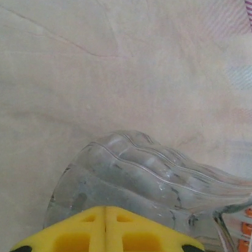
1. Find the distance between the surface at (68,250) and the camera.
~7.0 centimetres
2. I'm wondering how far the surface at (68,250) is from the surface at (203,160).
~25.0 centimetres
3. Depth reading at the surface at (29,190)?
~11.5 centimetres
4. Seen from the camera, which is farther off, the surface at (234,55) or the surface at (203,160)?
the surface at (234,55)
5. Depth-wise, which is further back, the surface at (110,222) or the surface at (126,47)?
the surface at (126,47)
